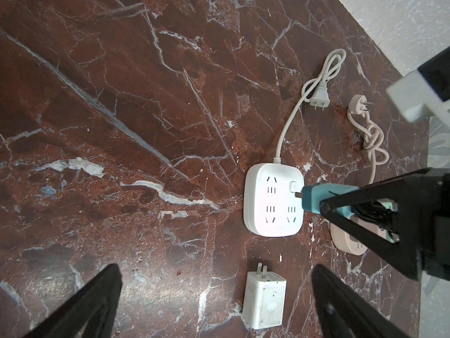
The gripper backs away from the white charger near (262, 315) by moving to the left.
In image terms, the vertical direction the white charger must move to reach the plug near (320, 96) is up.
To line up with the gripper, the plug should be shifted sideways, as seen in the image, to the left.
